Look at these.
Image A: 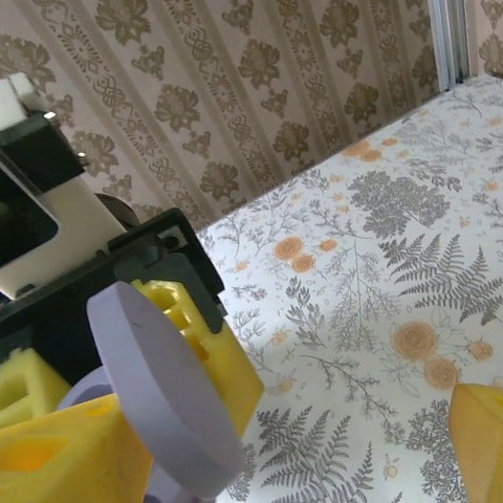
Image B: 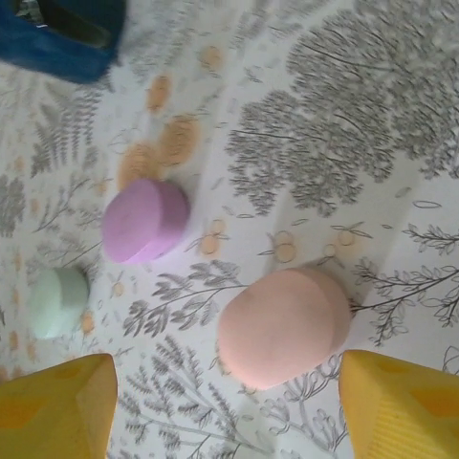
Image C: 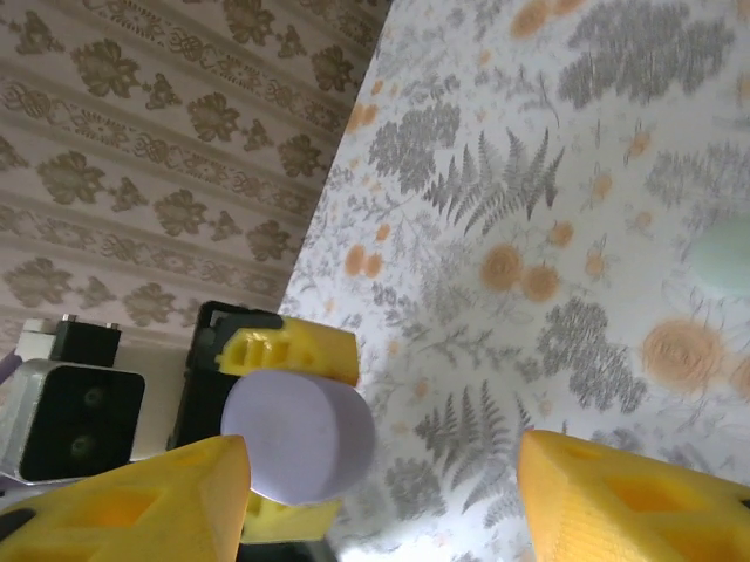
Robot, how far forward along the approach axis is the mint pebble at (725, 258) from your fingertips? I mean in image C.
6 inches.
